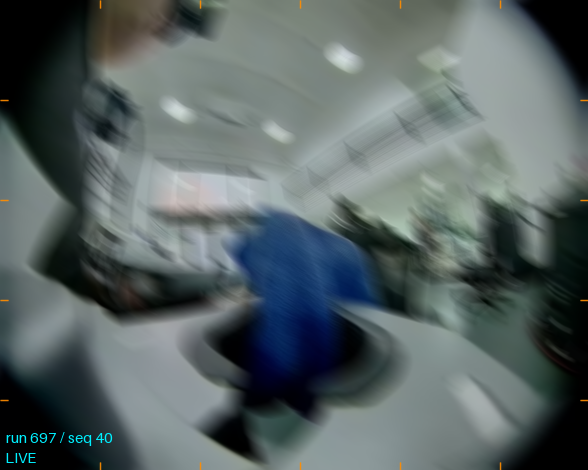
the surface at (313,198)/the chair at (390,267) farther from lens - The surface at (313,198)
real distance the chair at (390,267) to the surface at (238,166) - 5.44 metres
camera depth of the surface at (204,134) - 3.49 metres
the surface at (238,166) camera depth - 4.71 metres
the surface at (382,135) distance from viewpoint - 2.71 metres
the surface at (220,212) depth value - 4.27 metres
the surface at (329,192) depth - 4.15 metres
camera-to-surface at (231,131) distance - 3.67 metres
